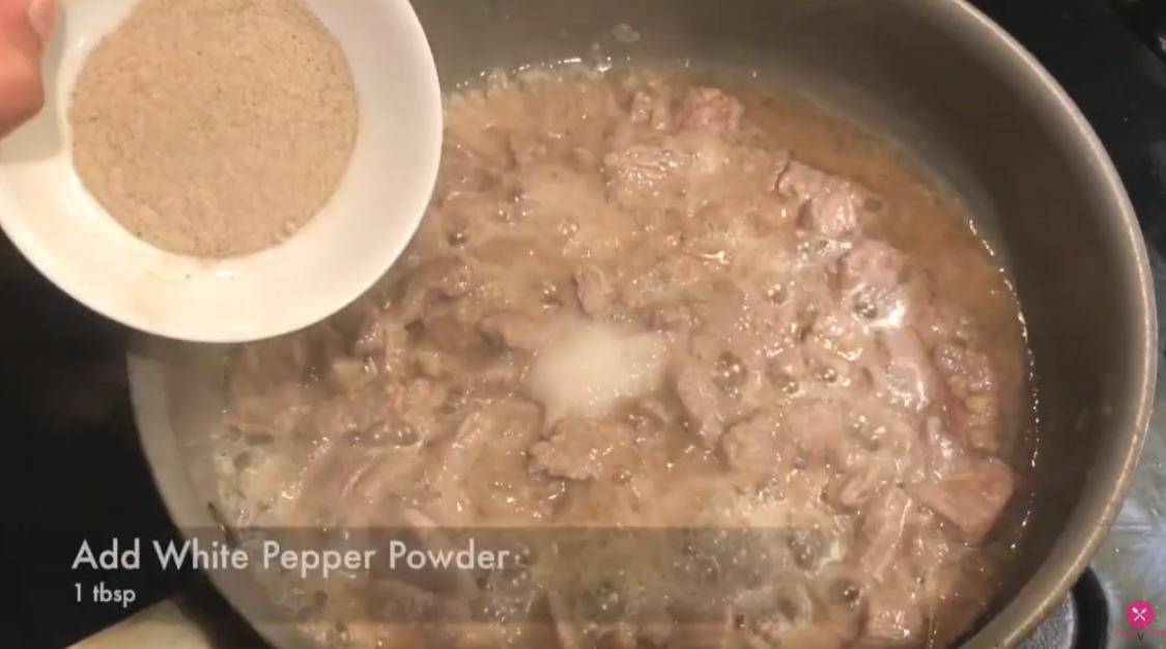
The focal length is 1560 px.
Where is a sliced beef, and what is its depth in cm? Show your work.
Position in the image: (691, 173)
Edges: (605, 173), (785, 166)
Apparent span = sqrt((785 - 605)^2 + (173 - 166)^2) = 180 px
True span ≈ 5.3 cm
Depth = focal length * true span / apparent span = 1560 * 5.3 / 180 = 45.9 cm
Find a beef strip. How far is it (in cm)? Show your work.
Position in the image: (969, 497)
Edges: (925, 506), (1014, 487)
Apparent span = sqrt((1014 - 925)^2 + (506 - 487)^2) = 91 px
True span ≈ 2.4 cm
Depth = focal length * true span / apparent span = 1560 * 2.4 / 91 = 41.1 cm
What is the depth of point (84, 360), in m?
0.439
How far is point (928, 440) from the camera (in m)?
0.431
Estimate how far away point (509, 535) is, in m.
0.417
